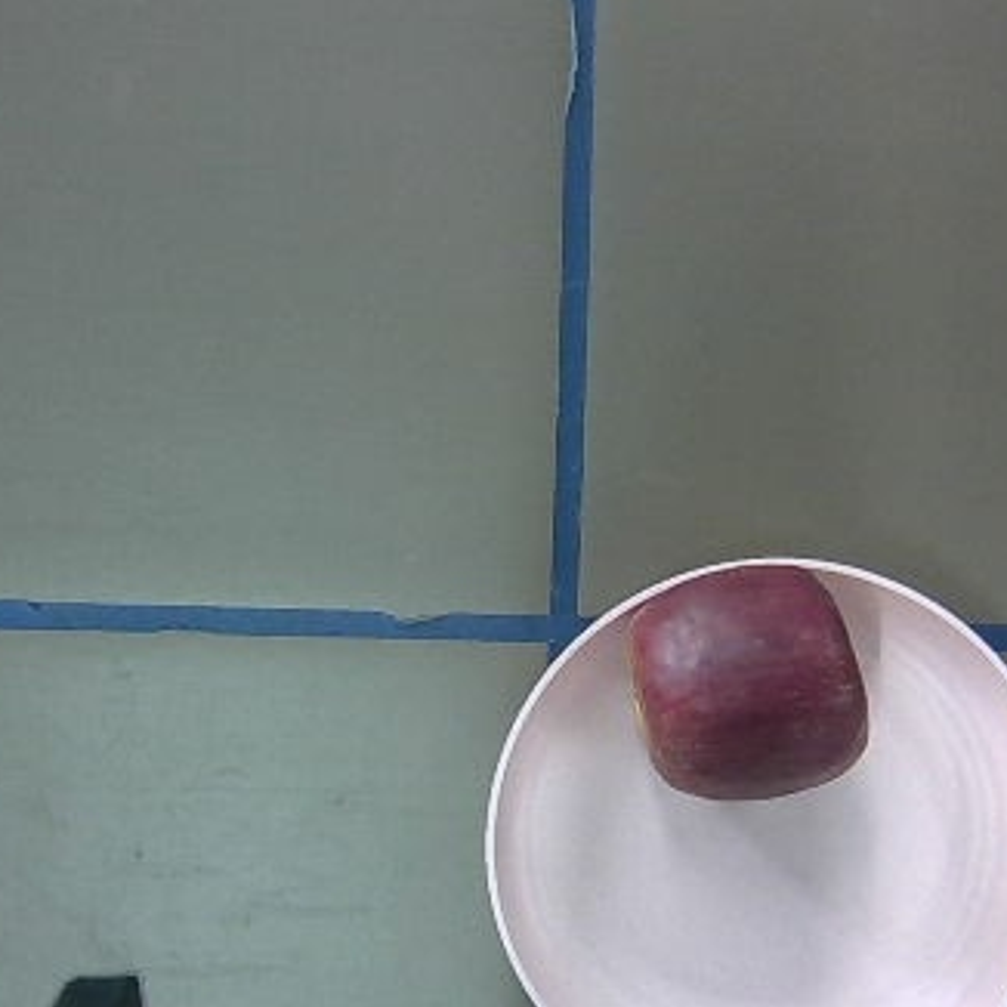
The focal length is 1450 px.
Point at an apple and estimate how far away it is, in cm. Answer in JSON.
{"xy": [739, 656], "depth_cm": 44.4}
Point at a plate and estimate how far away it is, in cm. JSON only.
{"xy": [779, 959], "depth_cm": 52.1}
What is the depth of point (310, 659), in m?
0.519
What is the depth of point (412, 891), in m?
0.527
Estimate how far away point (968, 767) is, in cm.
50.7
